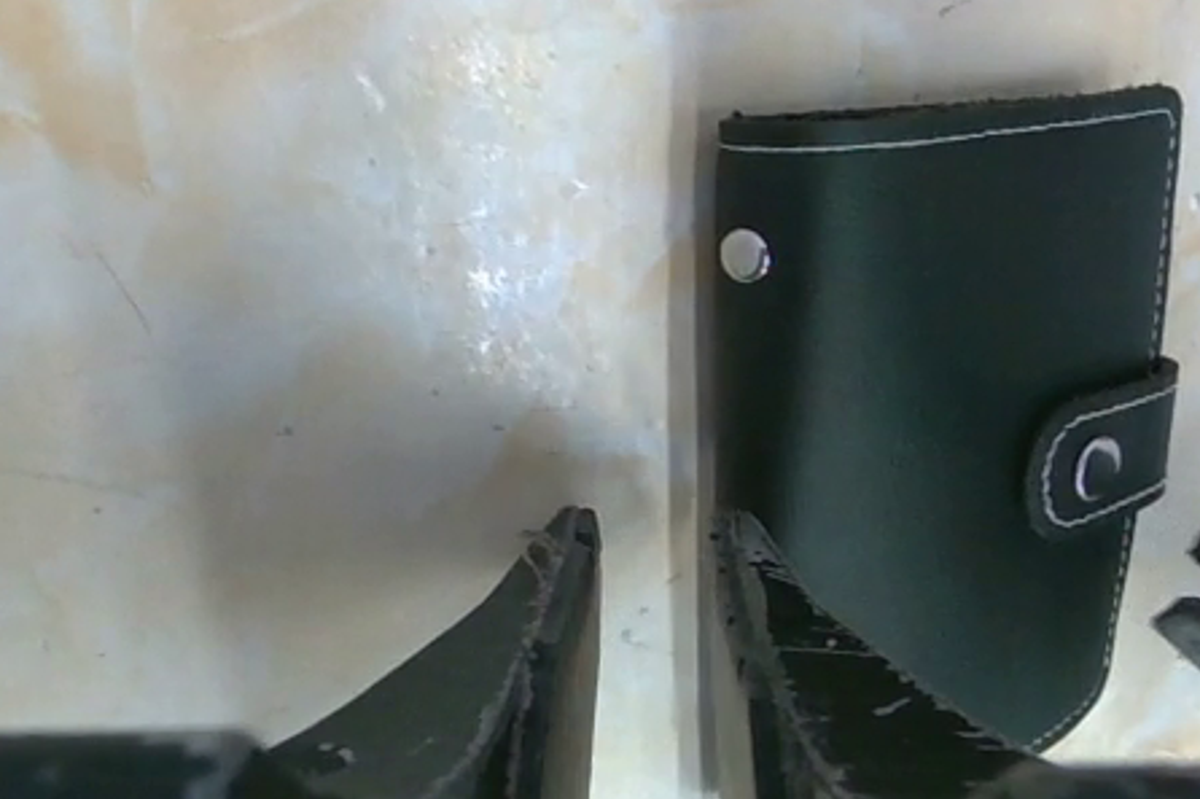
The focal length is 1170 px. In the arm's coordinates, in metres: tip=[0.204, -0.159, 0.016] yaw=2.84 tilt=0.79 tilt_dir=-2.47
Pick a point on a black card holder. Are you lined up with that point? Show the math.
Black card holder: at (945, 377)
Spot straight below the gripper: (621, 522)
Offset right in the picture ≈ 0.040 m
Offset up in the picture ≈ 0.019 m
Picture right, in the arm's axes = (cos(yaw), sin(yaw)) = (cos(2.84), sin(2.84)) = (-0.955, 0.297)
Picture up, in the arm's axes = (-sin(yaw), cos(yaw)) = (-0.297, -0.955)
Move = offset right × picture right + offset up × picture up = 0.040 × (-0.955, 0.297) + 0.019 × (-0.297, -0.955) = (-0.044, -0.006) m
Target = tip + move = (0.204, -0.159) + (-0.044, -0.006) = (0.160, -0.165) m
Distance to move = √((-0.044)² + (-0.006)²) = 0.044 m
Lined up (within 0.02 m)? 0.044 ≥ 0.02, so no
